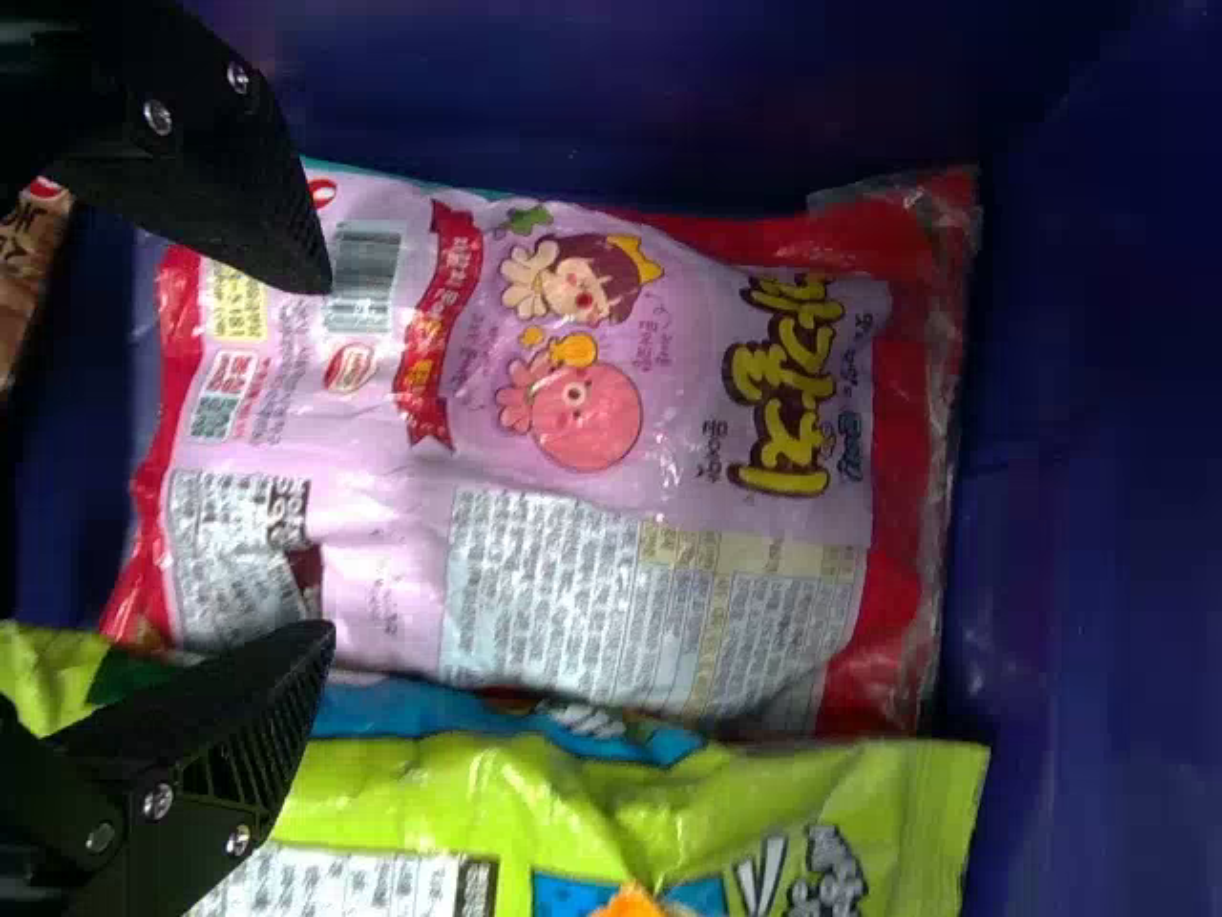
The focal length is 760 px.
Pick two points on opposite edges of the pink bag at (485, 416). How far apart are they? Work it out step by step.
Physical size ~ 21.1 cm
Opposite edges: (165, 385), (952, 463)
Apparent size = sqrt((952 - 165)**2 + (463 - 385)**2) = 791 px
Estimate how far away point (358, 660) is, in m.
0.191
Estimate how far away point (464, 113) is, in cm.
20.9
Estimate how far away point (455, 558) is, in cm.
17.9
